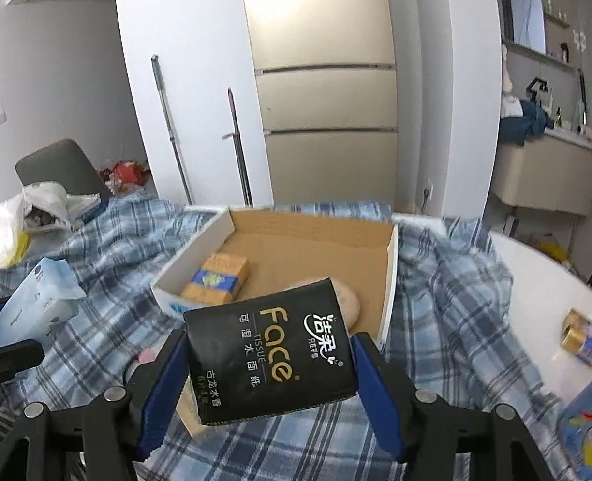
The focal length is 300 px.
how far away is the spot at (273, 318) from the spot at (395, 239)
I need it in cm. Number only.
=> 25.9
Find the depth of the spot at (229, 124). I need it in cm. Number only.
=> 160.6
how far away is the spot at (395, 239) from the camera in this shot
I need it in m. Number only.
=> 0.335
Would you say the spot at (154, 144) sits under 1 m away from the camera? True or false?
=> False.
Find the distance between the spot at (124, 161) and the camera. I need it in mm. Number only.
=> 2994
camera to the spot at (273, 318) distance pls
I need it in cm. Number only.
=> 11.0
